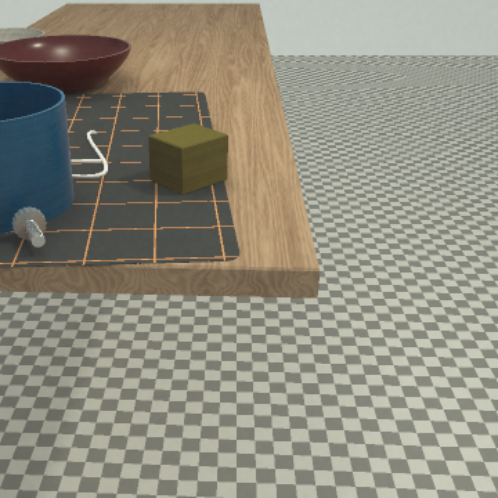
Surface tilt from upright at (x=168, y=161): 0°
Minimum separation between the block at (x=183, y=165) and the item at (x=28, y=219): 0.146 metres
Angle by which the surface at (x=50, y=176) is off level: 89°
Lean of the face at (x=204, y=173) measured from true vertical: 0°
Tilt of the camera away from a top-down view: 62°
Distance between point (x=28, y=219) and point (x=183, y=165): 0.166 metres
